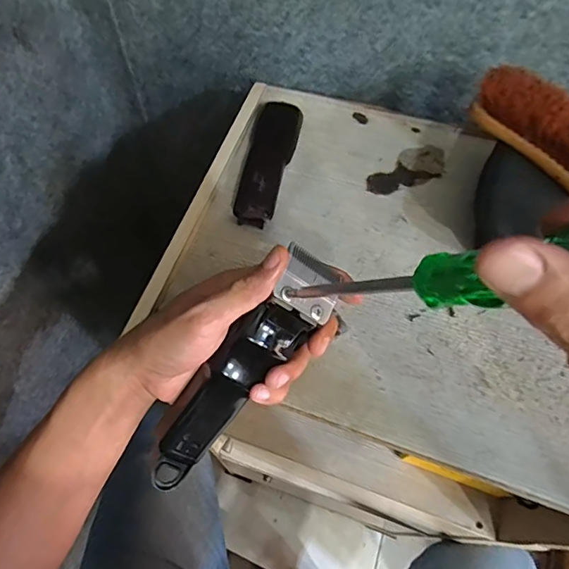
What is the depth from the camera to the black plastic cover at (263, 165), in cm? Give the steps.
Edges: (283, 101), (250, 225)
True span parallel to the image plane ≈ 11.6 cm
Span in the image = √((283 − 250)² + (225 − 101)²) = 128 px
Focal length ≈ 470 px
Distance = focal length × true span / span in the image = 470 × 11.6 / 128 = 42.6 cm
